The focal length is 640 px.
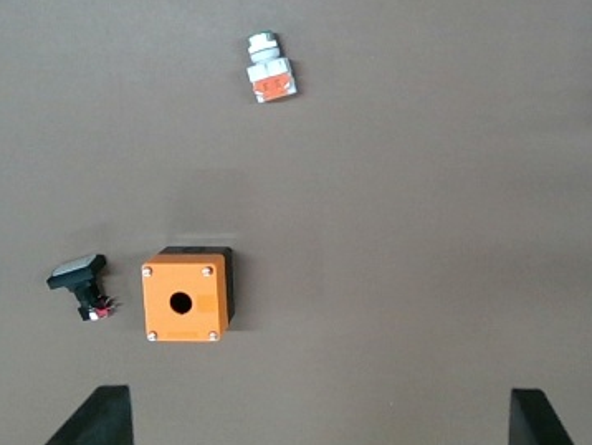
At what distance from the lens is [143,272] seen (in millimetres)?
622

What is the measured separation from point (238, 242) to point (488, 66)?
0.305 metres

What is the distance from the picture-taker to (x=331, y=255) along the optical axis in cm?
65.8

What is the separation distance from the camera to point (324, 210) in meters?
0.648

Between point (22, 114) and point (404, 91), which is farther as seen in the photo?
point (22, 114)

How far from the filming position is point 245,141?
0.644 metres

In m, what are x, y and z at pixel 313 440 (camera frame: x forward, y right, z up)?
(0.708, 0.021, -0.235)

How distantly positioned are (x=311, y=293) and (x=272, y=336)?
0.211 feet

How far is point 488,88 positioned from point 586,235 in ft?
0.583

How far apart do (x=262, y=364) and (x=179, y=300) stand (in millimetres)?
125

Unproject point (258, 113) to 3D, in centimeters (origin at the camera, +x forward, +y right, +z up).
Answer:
(63.5, -3.6, 10.8)

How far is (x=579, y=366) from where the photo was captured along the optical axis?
647 millimetres

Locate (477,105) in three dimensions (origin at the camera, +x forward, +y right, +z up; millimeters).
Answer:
(603, 176, 114)

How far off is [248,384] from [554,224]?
36.1 cm

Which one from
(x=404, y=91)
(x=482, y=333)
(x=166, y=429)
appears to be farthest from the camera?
(x=166, y=429)

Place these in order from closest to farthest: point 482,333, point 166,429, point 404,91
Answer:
point 404,91 < point 482,333 < point 166,429

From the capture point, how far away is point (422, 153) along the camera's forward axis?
62.1cm

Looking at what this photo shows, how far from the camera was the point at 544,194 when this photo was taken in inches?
24.13

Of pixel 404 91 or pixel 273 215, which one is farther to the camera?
pixel 273 215

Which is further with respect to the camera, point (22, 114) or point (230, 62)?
point (22, 114)

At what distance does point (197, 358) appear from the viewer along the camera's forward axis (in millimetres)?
705

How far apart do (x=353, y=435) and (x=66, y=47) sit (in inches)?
19.60

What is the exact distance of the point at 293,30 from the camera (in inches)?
24.10
